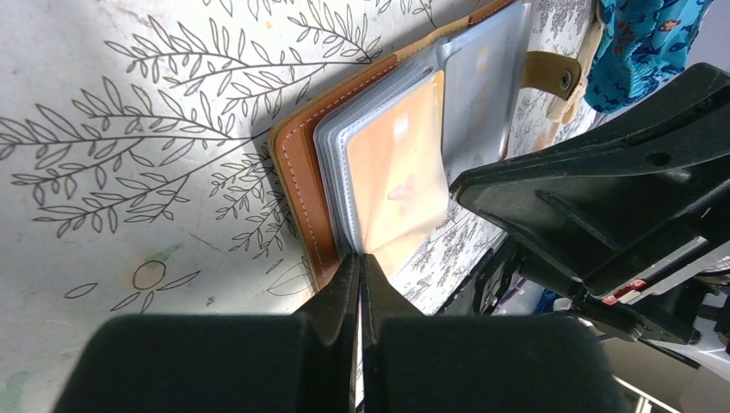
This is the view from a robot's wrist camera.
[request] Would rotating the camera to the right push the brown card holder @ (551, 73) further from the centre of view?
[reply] no
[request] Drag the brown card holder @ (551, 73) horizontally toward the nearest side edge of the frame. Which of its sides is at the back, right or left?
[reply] left
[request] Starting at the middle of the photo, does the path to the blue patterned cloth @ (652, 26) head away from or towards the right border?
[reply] towards
